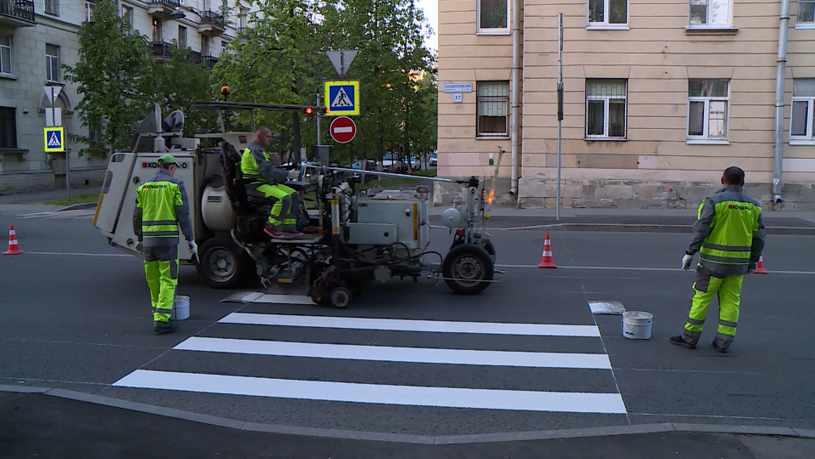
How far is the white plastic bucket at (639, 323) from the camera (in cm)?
712.9
